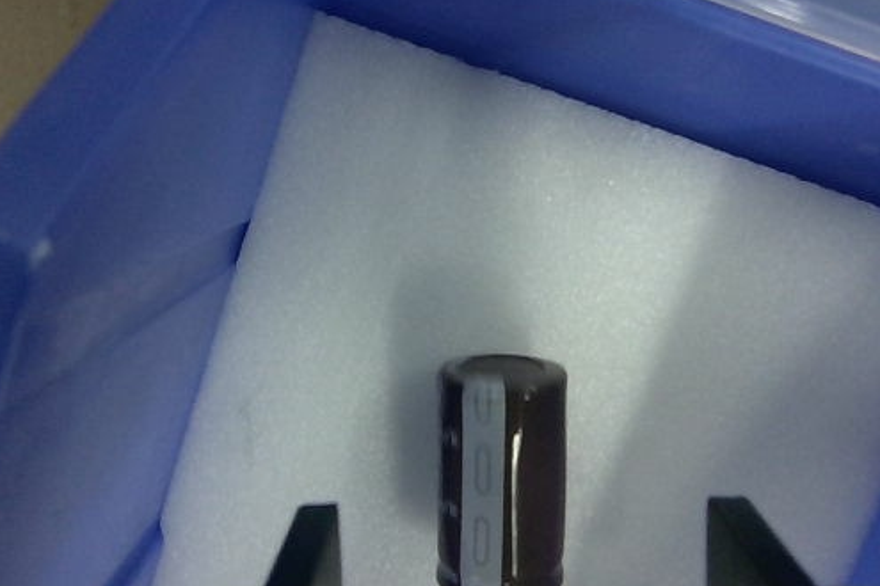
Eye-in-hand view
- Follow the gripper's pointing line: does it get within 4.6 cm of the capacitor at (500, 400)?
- yes
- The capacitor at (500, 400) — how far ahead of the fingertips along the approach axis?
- I'd say 25 mm.
